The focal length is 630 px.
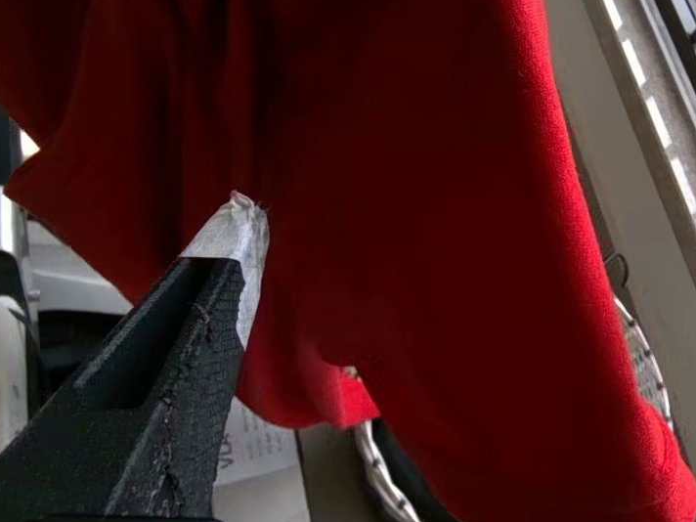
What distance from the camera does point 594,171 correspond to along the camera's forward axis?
108.1 cm

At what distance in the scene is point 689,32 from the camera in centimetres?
92.1

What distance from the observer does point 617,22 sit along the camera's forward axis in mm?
989

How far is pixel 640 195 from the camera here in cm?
96.9

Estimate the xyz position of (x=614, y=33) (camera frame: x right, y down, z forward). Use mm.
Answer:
(442, -380, 982)

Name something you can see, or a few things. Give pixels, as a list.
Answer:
- sleeve (447, 277)

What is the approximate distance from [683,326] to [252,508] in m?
0.673

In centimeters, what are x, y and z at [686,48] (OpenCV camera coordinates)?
(54.2, -34.3, 92.8)

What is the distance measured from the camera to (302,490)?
0.663 metres

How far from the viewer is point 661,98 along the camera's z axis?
3.077 feet

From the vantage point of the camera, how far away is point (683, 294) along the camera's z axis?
896 millimetres

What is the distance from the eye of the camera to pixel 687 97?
0.929 metres

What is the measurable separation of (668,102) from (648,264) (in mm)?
266
